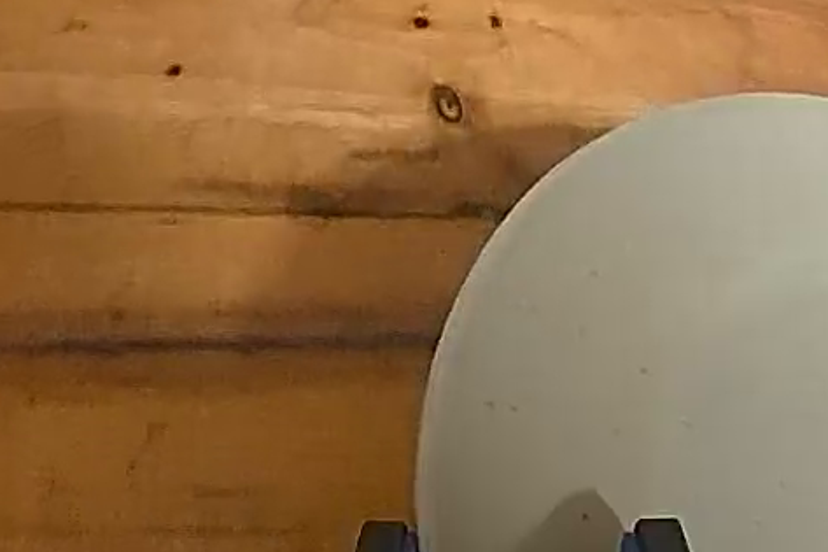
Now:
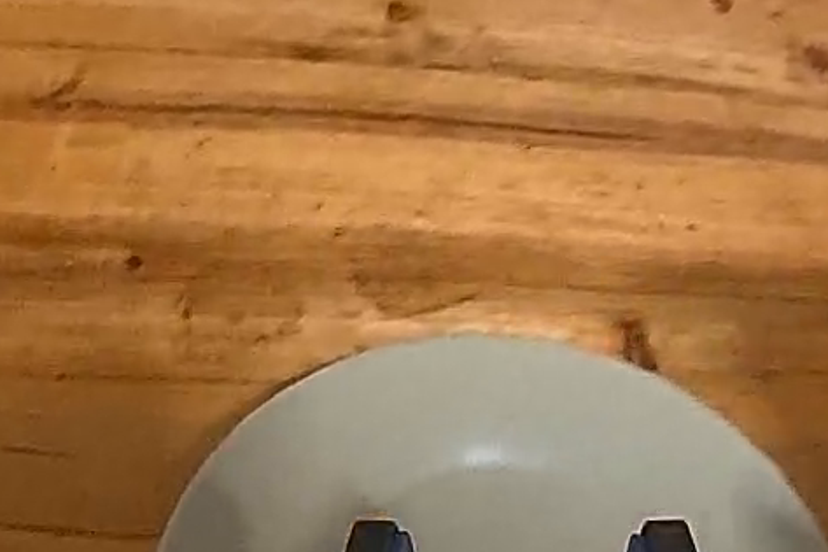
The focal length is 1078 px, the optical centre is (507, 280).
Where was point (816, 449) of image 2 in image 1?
out of view
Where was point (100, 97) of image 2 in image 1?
out of view
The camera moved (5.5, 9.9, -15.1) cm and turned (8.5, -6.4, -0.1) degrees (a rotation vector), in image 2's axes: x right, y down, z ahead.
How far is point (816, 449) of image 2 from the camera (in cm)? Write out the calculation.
Same point in image 1: out of view, so can't triangulate
Estimated depth ≈ 29.8 cm
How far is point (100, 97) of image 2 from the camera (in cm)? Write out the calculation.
Same point in image 1: out of view, so can't triangulate
Estimated depth ≈ 34.2 cm
